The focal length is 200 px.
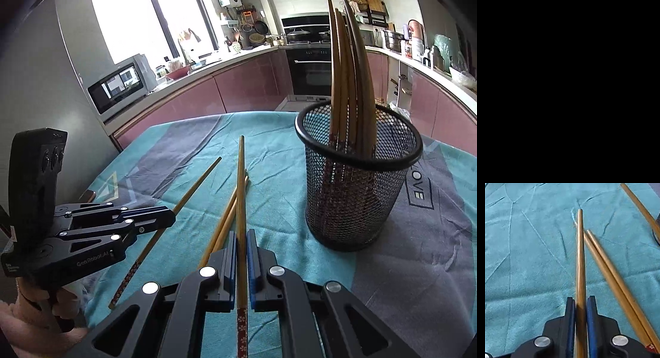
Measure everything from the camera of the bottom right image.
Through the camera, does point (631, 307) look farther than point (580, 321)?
Yes

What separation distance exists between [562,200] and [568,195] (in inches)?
0.55

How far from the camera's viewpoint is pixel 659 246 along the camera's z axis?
0.665 feet

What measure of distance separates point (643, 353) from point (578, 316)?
0.182 ft

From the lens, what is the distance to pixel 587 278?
0.17 meters

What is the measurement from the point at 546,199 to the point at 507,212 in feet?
0.17

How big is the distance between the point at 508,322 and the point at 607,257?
105 millimetres

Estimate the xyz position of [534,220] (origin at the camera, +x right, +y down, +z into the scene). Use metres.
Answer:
(-0.041, -0.052, 0.202)

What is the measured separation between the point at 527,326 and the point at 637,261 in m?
0.12

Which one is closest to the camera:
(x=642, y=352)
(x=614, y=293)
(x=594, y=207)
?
(x=642, y=352)

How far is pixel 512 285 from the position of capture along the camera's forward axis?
0.513 feet

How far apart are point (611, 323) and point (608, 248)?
0.355 ft

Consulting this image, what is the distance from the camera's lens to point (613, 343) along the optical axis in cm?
7.7

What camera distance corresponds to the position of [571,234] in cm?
19.8

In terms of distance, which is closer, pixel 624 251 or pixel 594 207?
pixel 624 251

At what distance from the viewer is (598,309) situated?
154 millimetres

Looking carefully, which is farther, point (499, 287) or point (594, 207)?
point (594, 207)

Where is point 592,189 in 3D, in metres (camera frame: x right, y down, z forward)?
(0.027, -0.108, 0.250)

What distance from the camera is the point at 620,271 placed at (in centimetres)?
17.8

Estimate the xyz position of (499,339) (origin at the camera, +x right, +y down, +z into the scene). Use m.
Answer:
(-0.052, 0.050, 0.130)

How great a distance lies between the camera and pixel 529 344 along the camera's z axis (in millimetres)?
79

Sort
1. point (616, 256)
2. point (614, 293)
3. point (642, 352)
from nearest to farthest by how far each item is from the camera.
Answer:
point (642, 352) → point (614, 293) → point (616, 256)

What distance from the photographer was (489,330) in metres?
0.13
